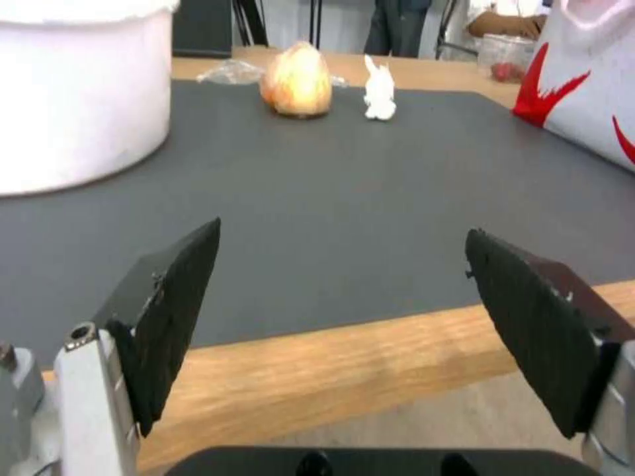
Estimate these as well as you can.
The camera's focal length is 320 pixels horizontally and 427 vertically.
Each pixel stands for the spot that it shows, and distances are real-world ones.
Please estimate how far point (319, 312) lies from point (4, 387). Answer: 12.8 cm
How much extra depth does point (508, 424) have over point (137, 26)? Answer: 76.5 cm
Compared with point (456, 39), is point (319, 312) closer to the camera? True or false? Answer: True
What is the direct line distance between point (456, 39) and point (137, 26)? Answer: 221.7 cm
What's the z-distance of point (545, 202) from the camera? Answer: 29.4 cm
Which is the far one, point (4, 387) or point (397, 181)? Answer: Point (397, 181)
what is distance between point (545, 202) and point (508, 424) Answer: 91.3 cm
